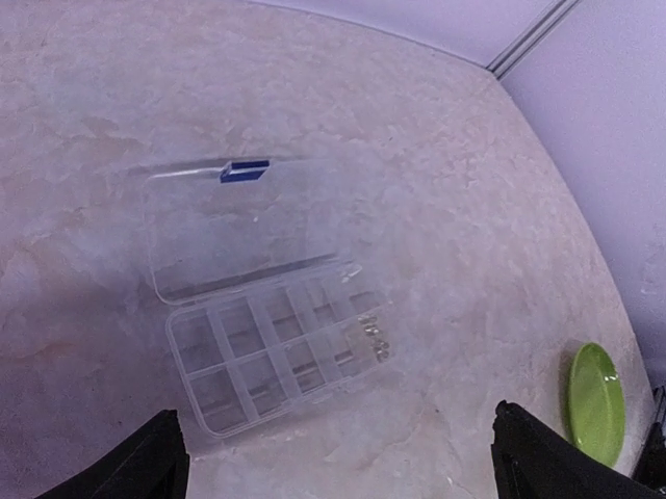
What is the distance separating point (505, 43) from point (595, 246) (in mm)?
439

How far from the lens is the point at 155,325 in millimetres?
172

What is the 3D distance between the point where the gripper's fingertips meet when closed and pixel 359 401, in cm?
11.9

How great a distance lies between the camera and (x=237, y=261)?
21.1 centimetres

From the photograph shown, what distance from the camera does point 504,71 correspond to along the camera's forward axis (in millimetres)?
668

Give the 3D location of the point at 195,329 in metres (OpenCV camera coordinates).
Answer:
(-0.073, 0.042, 0.182)

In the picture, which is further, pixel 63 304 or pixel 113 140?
pixel 113 140

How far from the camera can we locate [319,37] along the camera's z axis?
373 millimetres

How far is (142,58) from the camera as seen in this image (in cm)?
24.2

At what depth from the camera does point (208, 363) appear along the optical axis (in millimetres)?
177

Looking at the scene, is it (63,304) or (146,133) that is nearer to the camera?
(63,304)

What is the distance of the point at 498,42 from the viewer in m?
0.606

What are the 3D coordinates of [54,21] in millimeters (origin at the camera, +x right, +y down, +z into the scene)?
(-250, -204, 215)

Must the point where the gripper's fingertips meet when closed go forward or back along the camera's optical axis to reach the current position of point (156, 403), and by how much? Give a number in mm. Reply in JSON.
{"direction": "forward", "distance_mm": 60}

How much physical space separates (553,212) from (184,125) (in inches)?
18.82

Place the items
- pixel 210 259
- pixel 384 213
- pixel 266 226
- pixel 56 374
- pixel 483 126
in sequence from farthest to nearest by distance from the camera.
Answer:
pixel 483 126 > pixel 384 213 > pixel 266 226 > pixel 210 259 > pixel 56 374

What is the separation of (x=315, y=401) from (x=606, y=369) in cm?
37.0

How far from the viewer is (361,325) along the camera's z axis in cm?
23.0

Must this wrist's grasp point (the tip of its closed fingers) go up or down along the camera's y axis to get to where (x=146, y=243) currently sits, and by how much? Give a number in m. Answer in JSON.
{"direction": "up", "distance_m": 0.054}

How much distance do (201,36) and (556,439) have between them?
370 mm

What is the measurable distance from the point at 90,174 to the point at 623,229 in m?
0.767

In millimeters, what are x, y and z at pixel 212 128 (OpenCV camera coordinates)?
(-87, -87, 245)

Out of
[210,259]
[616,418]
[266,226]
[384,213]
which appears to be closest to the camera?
[210,259]

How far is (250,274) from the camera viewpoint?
0.211 meters

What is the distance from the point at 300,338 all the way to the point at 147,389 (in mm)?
90

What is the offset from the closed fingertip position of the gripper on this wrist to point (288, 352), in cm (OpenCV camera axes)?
(-2.7, 0.7, 10.6)

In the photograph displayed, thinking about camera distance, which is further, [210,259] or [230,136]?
[230,136]
